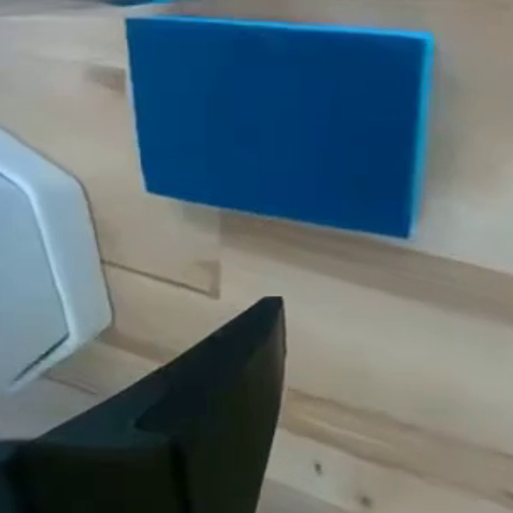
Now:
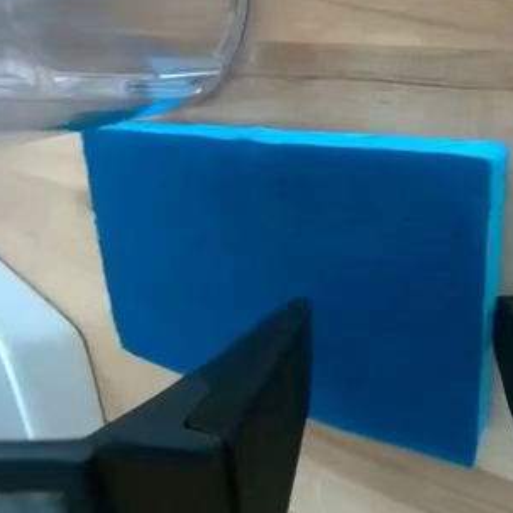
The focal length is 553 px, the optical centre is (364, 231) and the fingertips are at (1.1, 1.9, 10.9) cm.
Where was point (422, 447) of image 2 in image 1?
[374, 226]
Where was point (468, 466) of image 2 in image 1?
[404, 237]
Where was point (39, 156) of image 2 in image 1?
[51, 40]
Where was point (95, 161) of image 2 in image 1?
[137, 44]
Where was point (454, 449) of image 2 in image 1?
[393, 228]
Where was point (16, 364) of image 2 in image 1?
[37, 204]
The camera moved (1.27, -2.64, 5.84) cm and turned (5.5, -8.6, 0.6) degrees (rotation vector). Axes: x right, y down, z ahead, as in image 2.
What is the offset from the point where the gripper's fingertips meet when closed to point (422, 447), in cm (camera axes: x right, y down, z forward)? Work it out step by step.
In image 1: (374, 226)
Lens distortion: small
Corrected for the turn = (374, 226) rotated by (-5.5, 8.6, -0.6) degrees = (458, 279)
Parallax in y = 279 - 447 = -168 px
Pixels from centre = 279 - 231 = 48 px
Depth = (focal length * move down - pixels from centre * move ahead) / parallax = (553 * (-2.64) - 48 * 5.84) / (-168) = (-1459.92 - 280.32) / (-168) = -1740.24 / (-168) = 10.4 cm
Right of the camera = (x - centre x) * depth / focal length = (422 - 364) * 10.4 / 553 = 1.1 cm
Down from the camera = (y - centre y) * depth / focal length = (447 - 231) * 10.4 / 553 = 4.1 cm
From the fingertips = (right, down, depth) - fingertips = (1.1, 4.1, 10.4) - (1.1, 1.9, 10.9) = (0.0, 2.2, -0.5) cm
Between the fingers? no
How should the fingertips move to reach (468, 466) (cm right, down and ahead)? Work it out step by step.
In image 1: (404, 237)
Lens distortion: small
Corrected for the turn = (404, 237) rotated by (-5.5, 8.6, -0.6) degrees = (490, 290)
Parallax in y = 290 - 466 = -176 px
Pixels from centre = 290 - 231 = 59 px
Depth = (focal length * move down - pixels from centre * move ahead) / parallax = (553 * (-2.64) - 59 * 5.84) / (-176) = (-1459.92 - 344.56) / (-176) = -1804.48 / (-176) = 10.3 cm
Right of the camera = (x - centre x) * depth / focal length = (468 - 364) * 10.3 / 553 = 1.9 cm
Down from the camera = (y - centre y) * depth / focal length = (466 - 231) * 10.3 / 553 = 4.4 cm
From the fingertips = (right, down, depth) - fingertips = (1.9, 4.4, 10.3) - (1.1, 1.9, 10.9) = (0.8, 2.5, -0.6) cm
Between the fingers? no
